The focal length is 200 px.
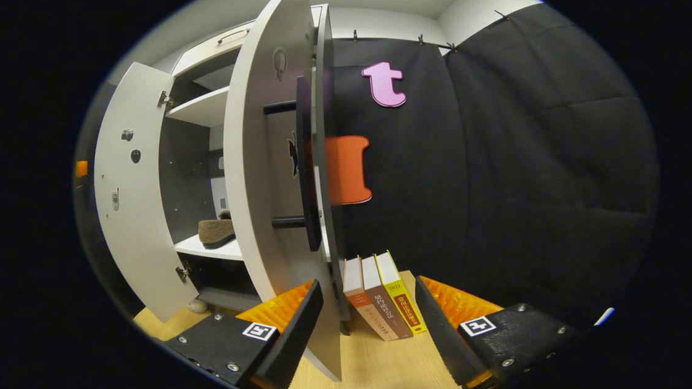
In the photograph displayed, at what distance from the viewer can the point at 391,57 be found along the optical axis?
2.480 feet

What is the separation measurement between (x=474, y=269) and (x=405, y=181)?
612mm

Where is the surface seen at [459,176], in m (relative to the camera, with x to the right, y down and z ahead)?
(0.510, -0.089, 0.775)

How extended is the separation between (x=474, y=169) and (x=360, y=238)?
2.092 feet

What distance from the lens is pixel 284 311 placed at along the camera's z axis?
0.100 metres

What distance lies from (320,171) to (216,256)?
0.385 metres

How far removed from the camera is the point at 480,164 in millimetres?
737

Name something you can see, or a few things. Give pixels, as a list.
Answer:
- wooden floor (388, 372)

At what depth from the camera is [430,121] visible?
76.6 centimetres

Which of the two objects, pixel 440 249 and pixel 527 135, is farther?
pixel 440 249

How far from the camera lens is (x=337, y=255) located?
1.201ft

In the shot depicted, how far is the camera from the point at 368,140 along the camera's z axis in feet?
2.507

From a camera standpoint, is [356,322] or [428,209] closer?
[356,322]

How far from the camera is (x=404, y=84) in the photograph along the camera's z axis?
29.99 inches

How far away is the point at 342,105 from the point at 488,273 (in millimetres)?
1091

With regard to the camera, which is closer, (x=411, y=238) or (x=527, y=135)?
(x=527, y=135)

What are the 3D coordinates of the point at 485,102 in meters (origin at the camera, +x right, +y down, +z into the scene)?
(0.637, -0.486, 0.649)

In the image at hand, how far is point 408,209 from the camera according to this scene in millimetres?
789
